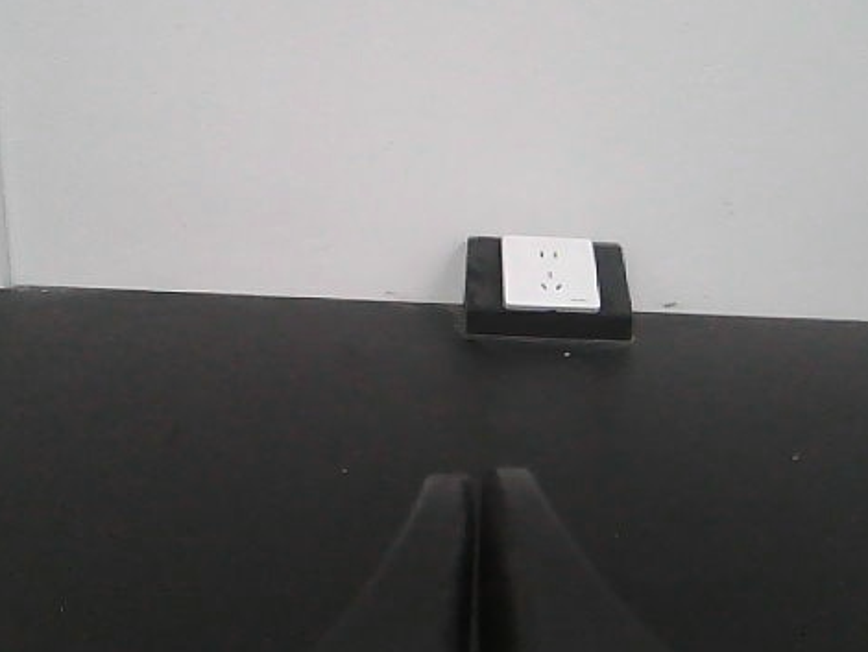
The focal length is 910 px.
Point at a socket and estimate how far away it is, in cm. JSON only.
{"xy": [551, 281], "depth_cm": 80.9}
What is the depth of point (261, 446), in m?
0.57
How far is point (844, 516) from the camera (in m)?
0.54
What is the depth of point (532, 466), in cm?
57.0
